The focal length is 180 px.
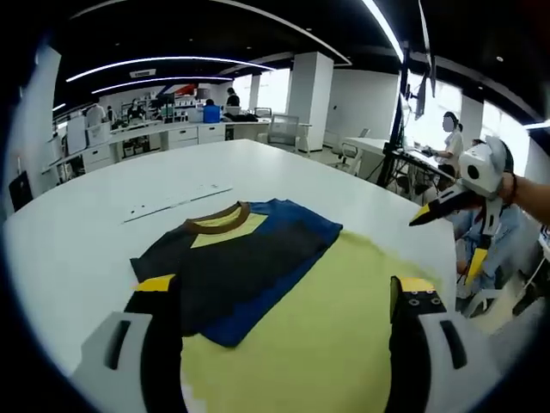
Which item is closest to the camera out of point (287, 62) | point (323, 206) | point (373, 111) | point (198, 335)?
point (198, 335)

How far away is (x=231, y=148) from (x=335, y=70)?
5.218 metres

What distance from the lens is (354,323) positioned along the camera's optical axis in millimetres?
177

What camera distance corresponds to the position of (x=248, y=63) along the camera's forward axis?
4.400 meters

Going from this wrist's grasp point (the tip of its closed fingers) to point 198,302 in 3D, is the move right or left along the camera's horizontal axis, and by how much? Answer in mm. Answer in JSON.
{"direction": "left", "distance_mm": 99}

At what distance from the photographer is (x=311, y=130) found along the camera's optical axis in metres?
4.231

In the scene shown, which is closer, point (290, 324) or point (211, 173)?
point (290, 324)

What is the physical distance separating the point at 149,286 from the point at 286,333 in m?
0.154

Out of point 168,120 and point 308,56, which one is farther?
point 168,120

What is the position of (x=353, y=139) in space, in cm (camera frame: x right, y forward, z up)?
(88.0, 207.1, 79.4)

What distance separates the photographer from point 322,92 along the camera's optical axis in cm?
391.7

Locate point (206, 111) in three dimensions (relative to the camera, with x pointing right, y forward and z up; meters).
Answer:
(-1.076, 2.159, 1.284)

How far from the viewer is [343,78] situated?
4.127 metres

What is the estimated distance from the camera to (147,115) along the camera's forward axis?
12.464 feet

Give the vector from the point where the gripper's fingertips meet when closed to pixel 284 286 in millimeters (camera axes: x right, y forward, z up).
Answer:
(4, 99, -59)

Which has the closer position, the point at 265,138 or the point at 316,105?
the point at 265,138

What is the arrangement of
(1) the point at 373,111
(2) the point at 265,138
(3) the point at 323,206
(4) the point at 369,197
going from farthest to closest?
(1) the point at 373,111, (2) the point at 265,138, (4) the point at 369,197, (3) the point at 323,206

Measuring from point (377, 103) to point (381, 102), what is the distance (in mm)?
125

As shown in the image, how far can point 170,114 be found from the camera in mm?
4105

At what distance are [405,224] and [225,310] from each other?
0.445 metres

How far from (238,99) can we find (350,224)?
4.869 metres

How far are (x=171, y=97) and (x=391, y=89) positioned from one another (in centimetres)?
615.2

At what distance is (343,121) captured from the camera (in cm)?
457.5

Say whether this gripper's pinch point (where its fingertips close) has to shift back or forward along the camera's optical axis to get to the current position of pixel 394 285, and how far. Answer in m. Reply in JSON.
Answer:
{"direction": "back", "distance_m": 0.029}

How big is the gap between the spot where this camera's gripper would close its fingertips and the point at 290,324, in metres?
0.103

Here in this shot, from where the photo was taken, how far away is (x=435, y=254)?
290 mm

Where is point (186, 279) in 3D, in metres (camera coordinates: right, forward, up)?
(-0.131, 0.205, -0.102)
